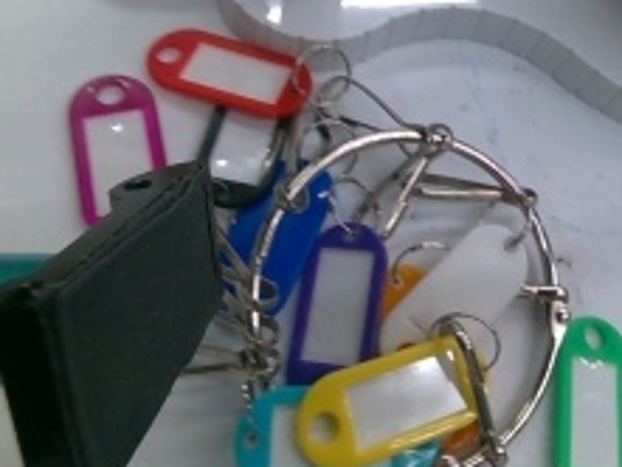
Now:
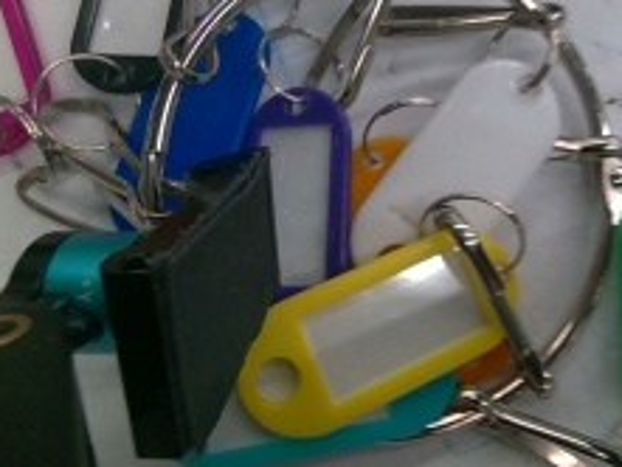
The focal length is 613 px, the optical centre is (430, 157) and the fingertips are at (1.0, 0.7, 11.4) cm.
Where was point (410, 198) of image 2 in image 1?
[423, 312]
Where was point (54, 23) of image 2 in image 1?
[181, 149]
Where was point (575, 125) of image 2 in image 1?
[535, 274]
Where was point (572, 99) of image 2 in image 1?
[535, 256]
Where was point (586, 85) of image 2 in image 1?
[544, 247]
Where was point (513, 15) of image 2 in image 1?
[503, 194]
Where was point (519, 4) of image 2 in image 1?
[508, 186]
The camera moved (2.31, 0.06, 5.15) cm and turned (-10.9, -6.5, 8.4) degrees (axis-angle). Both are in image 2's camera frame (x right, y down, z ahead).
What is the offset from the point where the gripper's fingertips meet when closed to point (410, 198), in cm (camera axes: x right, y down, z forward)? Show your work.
Match in image 1: (423, 312)
Lens distortion: small
With the camera's turn undone = (423, 312) rotated by (10.9, 6.5, -8.4) degrees = (506, 187)
Parallax in x = 506 - 410 = 96 px
Pixels from centre = 506 - 430 = 76 px
Depth = (focal length * move right - pixels from centre * move ahead) / parallax = (613 * 2.31 - 76 * 5.15) / 96 = (1416.03 - 391.4) / 96 = 1024.63 / 96 = 10.7 cm
Right of the camera = (x - centre x) * depth / focal length = (410 - 430) * 10.7 / 613 = -0.3 cm
Down from the camera = (y - centre y) * depth / focal length = (198 - 157) * 10.7 / 613 = 0.7 cm
From the fingertips = (right, down, depth) - fingertips = (-0.3, 0.7, 10.7) - (1.0, 0.7, 11.4) = (-1.3, 0.0, -0.7) cm
If I closed now, would that point be between the fingertips? yes
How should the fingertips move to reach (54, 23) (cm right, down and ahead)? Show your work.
Match in image 1: (181, 149)
Lens distortion: small
With the camera's turn undone = (181, 149) rotated by (10.9, 6.5, -8.4) degrees = (249, 65)
Parallax in x = 249 - 54 = 195 px
Pixels from centre = 249 - 430 = -181 px
Depth = (focal length * move right - pixels from centre * move ahead) / parallax = (613 * 2.31 - (-181) * 5.15) / 195 = (1416.03 - (-932.15)) / 195 = 2348.18 / 195 = 12.0 cm
Right of the camera = (x - centre x) * depth / focal length = (54 - 430) * 12.0 / 613 = -7.4 cm
Down from the camera = (y - centre y) * depth / focal length = (23 - 157) * 12.0 / 613 = -2.6 cm
From the fingertips = (right, down, depth) - fingertips = (-7.4, -2.6, 12.0) - (1.0, 0.7, 11.4) = (-8.4, -3.3, 0.6) cm
If I closed now, would that point be between the fingertips? no
